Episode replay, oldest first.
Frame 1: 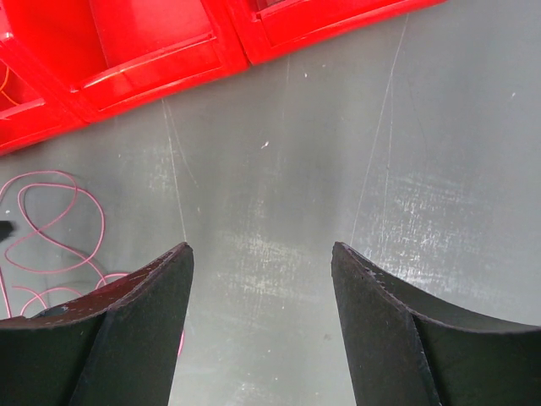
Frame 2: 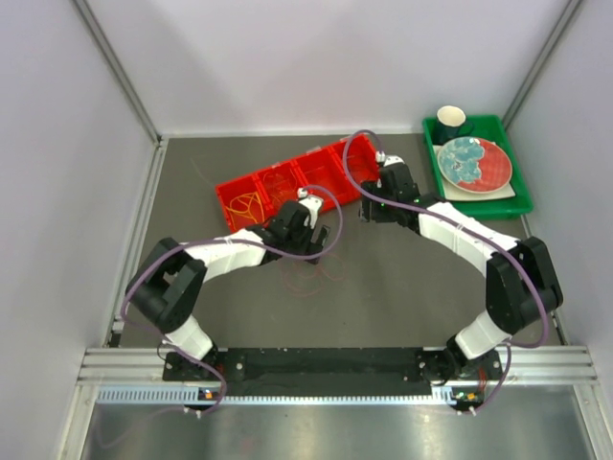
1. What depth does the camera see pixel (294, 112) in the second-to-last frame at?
It's 232 millimetres away.
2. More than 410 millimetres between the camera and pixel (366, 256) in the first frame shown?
no
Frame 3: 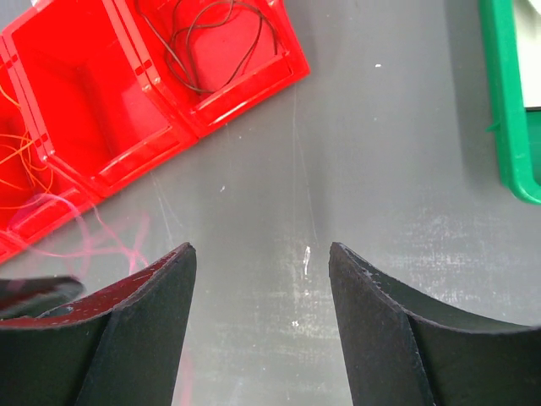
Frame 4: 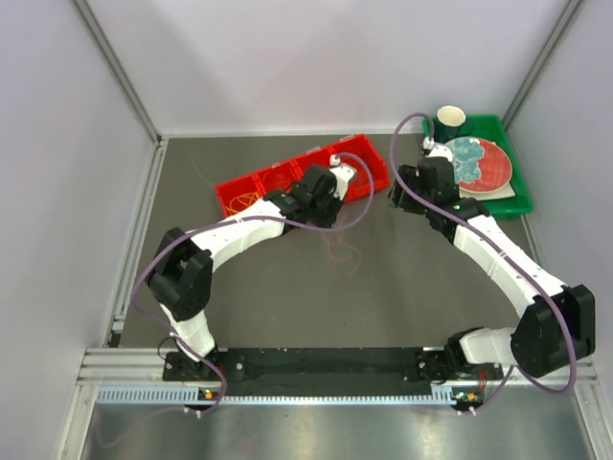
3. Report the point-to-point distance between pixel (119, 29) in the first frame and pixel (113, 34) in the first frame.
I'd say 6 millimetres.
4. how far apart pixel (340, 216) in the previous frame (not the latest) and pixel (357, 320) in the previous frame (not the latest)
Around 210 millimetres, point to point.
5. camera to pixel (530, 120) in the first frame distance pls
The camera is 205 millimetres from pixel (530, 120) in the first frame.
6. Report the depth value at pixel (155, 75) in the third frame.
Maybe 273 millimetres.
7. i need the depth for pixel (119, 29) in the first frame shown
Around 244 millimetres.
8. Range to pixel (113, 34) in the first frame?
Roughly 245 millimetres from the viewpoint.
